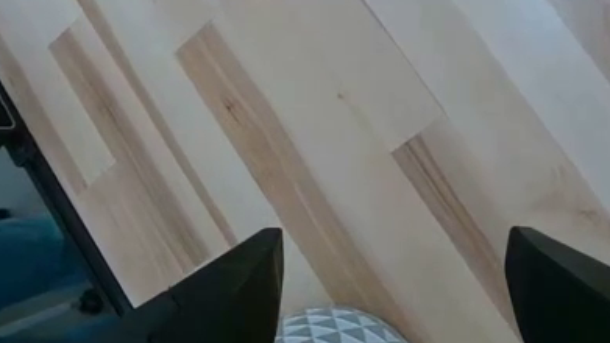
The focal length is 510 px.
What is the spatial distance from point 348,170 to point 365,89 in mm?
55

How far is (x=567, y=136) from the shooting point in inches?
11.38

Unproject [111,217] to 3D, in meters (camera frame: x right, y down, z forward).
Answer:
(-0.148, 0.035, 0.404)

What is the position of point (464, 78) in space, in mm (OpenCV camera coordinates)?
(100, -58, 309)

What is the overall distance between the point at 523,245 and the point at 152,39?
348 mm

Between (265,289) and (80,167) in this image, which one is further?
(80,167)

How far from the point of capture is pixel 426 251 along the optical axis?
1.056ft

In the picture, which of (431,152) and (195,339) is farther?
(431,152)

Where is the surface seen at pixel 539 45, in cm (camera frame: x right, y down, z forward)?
(14.2, -7.6, 29.2)

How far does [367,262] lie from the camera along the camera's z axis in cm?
33.6

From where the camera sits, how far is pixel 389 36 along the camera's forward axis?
32.3cm

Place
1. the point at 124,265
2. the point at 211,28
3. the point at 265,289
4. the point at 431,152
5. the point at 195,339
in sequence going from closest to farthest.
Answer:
the point at 195,339 → the point at 265,289 → the point at 431,152 → the point at 211,28 → the point at 124,265

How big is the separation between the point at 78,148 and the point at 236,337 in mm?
378

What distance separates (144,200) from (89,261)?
7.1cm

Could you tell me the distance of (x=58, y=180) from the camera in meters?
0.420

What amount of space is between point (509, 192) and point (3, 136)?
1.234ft

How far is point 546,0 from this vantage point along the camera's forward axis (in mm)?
289

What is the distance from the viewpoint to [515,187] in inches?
11.84

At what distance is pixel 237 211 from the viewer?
367mm

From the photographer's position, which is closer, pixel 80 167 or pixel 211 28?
pixel 211 28

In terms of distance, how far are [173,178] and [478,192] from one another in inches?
8.58

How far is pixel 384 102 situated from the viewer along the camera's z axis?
1.072ft

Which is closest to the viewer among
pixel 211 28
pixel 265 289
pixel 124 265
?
pixel 265 289
